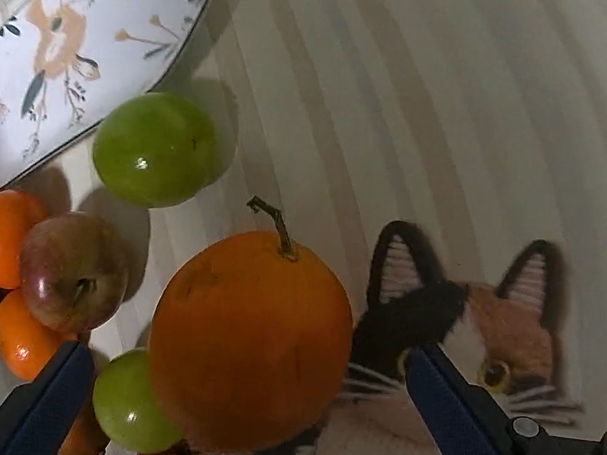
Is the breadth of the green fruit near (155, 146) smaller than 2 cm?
No.

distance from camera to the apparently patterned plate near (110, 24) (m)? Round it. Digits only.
0.23

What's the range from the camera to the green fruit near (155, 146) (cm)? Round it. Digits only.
16

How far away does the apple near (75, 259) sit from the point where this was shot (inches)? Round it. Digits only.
7

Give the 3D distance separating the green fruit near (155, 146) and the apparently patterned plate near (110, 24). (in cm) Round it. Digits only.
14

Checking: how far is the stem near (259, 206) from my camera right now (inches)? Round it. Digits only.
7

